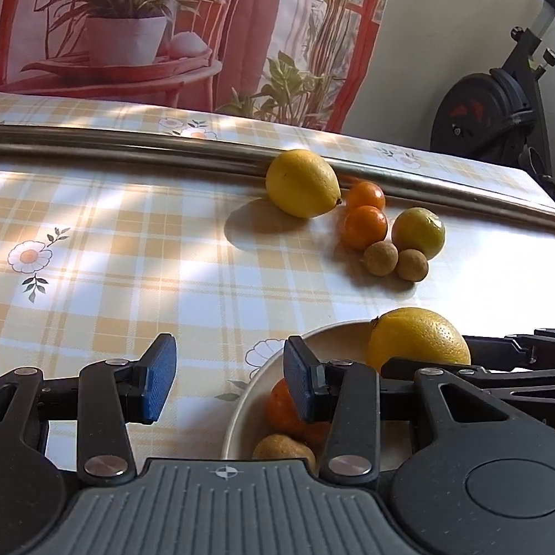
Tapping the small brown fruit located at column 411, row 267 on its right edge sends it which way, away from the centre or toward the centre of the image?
toward the centre
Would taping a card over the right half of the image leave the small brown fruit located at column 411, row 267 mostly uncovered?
no
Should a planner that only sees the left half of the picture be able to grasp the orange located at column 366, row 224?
no
